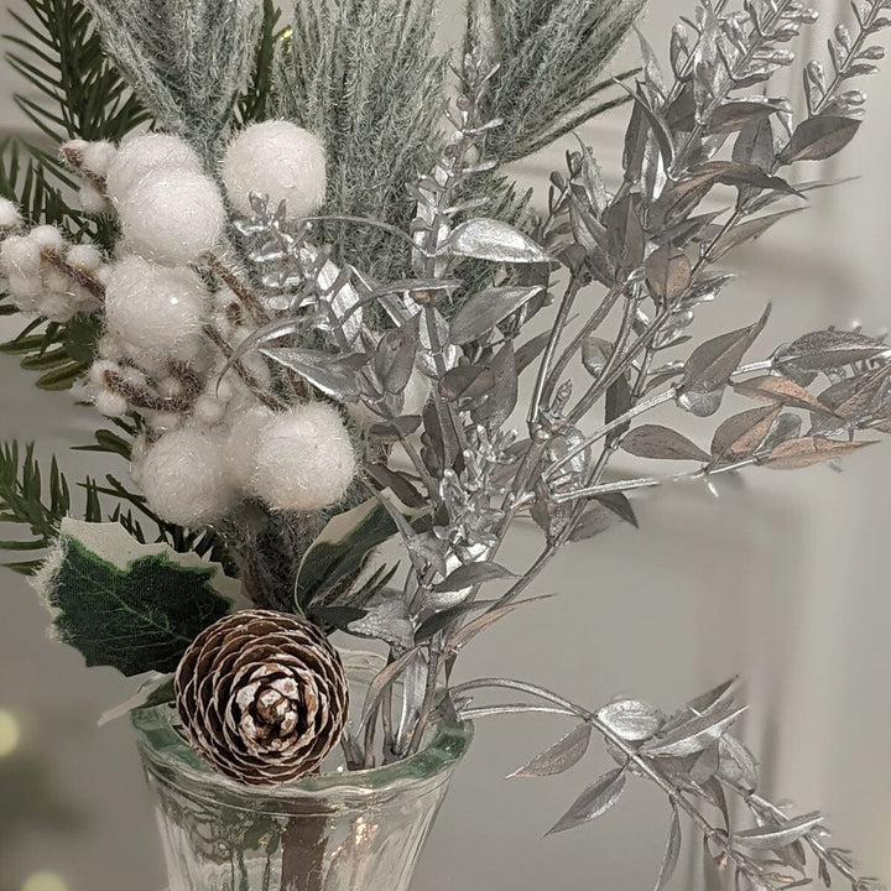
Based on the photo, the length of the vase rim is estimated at 7.1 cm.
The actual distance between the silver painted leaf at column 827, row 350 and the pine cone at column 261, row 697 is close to 13.5 cm.
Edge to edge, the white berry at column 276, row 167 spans 2.1 cm.
